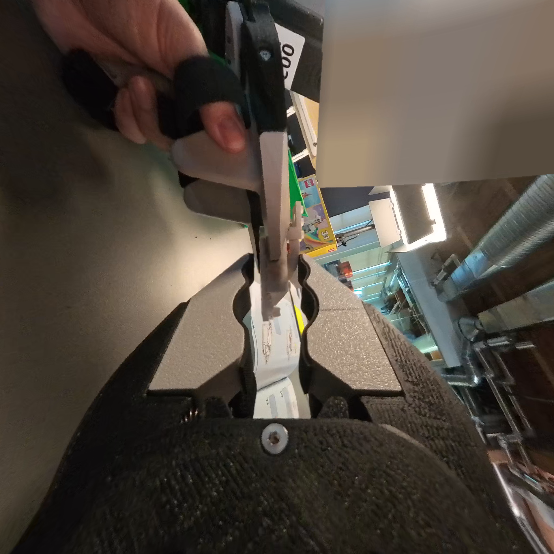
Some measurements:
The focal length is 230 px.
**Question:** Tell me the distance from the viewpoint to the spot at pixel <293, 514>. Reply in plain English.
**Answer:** Relative to the camera, the spot at pixel <293, 514> sits at a depth of 4.0 centimetres.

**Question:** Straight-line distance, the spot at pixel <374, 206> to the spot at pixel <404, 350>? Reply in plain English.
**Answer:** The estimated distance from the spot at pixel <404, 350> to the spot at pixel <374, 206> is 88.8 centimetres.

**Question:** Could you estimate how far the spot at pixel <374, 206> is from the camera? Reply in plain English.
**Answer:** The spot at pixel <374, 206> is at a depth of 85.4 centimetres.

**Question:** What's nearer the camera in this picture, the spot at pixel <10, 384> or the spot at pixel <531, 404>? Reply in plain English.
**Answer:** Between the spot at pixel <10, 384> and the spot at pixel <531, 404>, the one closer to the camera is the spot at pixel <10, 384>.

